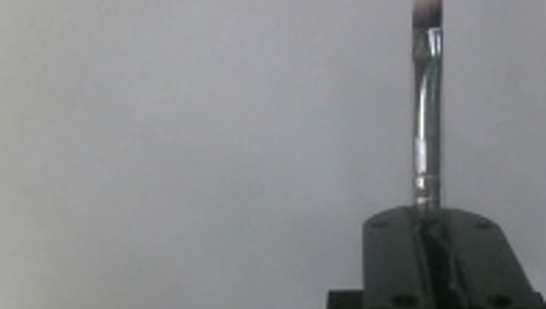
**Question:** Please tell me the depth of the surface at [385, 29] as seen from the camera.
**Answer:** About 137 mm

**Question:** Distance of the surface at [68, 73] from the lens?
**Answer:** About 154 mm

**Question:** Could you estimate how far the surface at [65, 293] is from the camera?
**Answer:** About 149 mm

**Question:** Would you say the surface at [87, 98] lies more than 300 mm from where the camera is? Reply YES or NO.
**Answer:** NO

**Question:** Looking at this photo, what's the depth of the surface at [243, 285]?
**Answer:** About 139 mm

